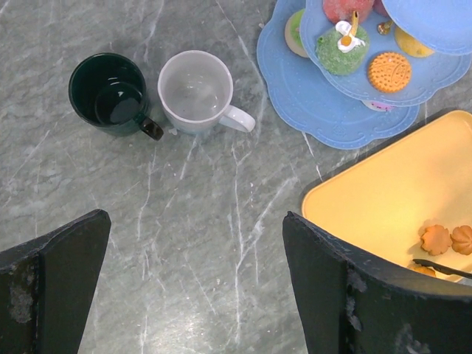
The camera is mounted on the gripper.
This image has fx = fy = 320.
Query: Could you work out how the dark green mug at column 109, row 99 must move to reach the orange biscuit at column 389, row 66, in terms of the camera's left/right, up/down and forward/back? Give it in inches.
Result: 13.5 inches to the right / 0.7 inches up / 3.3 inches back
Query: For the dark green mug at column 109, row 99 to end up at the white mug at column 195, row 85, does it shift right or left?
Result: Right
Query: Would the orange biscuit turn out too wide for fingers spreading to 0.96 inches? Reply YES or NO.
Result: YES
